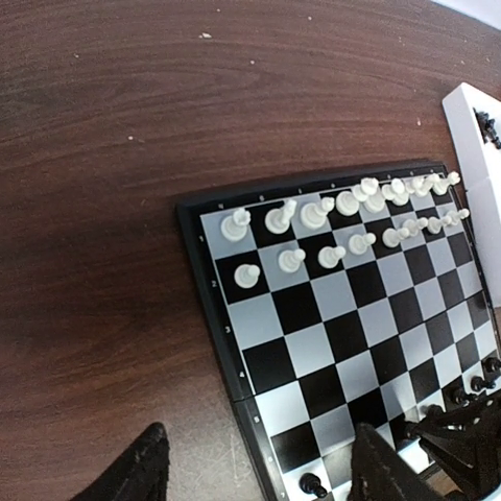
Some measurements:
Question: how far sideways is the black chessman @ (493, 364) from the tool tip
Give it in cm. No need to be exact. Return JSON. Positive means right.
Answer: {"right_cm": 23}

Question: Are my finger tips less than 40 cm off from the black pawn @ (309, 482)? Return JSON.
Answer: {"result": true}

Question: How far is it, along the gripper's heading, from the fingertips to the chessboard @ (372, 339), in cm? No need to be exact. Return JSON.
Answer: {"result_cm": 15}

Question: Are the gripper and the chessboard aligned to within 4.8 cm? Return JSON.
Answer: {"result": false}

